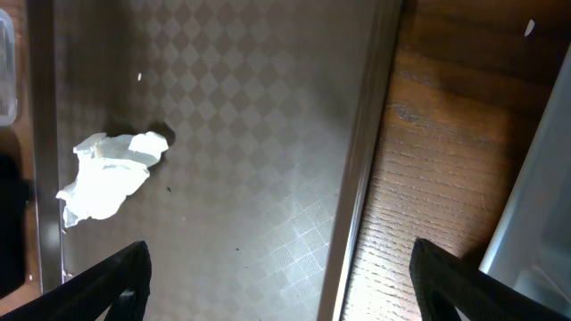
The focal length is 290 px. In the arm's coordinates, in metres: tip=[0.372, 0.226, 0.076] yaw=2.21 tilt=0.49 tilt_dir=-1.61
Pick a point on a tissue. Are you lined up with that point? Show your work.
Tissue: at (118, 157)
Where the gripper would land: (338, 201)
Error right in the picture ≈ -0.164 m
Error up in the picture ≈ 0.020 m
Picture right, in the arm's axes = (cos(yaw), sin(yaw)) = (cos(2.21), sin(2.21)) = (-0.597, 0.803)
Picture up, in the arm's axes = (-sin(yaw), cos(yaw)) = (-0.803, -0.597)
Move = error right × picture right + error up × picture up = -0.164 × (-0.597, 0.803) + 0.020 × (-0.803, -0.597) = (0.082, -0.144) m
New position = tip + move = (0.372, 0.226) + (0.082, -0.144) = (0.454, 0.082) m
Distance to move = √(0.082² + (-0.144)²) = 0.166 m
Lined up (within 0.02 m)? 0.166 ≥ 0.02, so no
